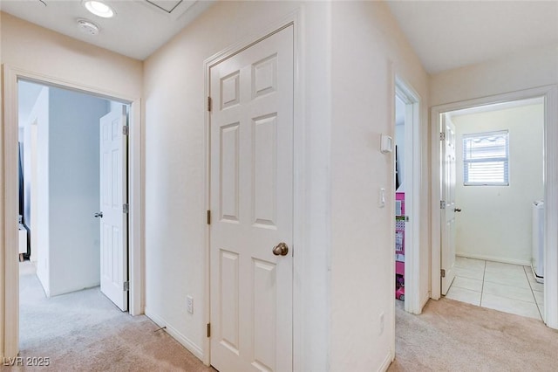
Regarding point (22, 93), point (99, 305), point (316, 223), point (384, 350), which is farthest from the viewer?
point (22, 93)

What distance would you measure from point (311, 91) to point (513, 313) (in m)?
2.92

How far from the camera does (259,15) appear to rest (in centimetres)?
148

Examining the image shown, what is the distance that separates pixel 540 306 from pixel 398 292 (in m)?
1.34

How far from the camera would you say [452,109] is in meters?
2.68

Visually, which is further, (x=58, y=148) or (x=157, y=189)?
(x=58, y=148)

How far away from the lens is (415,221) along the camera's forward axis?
246 cm

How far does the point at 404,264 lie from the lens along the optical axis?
9.00 feet

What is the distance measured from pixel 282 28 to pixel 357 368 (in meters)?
1.83

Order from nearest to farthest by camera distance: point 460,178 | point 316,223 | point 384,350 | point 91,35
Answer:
point 316,223 < point 384,350 < point 91,35 < point 460,178

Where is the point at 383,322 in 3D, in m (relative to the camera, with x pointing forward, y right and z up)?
(1.70, 0.68, -0.89)

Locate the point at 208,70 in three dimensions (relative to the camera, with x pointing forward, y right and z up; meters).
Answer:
(1.78, -0.48, 0.78)

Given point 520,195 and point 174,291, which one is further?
point 520,195

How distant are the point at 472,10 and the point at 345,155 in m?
1.54

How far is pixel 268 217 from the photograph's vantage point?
4.63 feet

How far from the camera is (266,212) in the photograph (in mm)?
1418

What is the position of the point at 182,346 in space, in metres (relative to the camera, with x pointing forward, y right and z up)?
(1.98, -0.73, -1.21)

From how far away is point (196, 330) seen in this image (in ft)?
6.15

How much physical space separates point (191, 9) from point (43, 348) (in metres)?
2.67

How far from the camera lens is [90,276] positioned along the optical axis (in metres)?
3.11

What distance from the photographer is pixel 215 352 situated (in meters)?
1.71

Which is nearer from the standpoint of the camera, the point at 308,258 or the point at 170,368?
the point at 308,258

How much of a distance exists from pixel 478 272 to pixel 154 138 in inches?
173
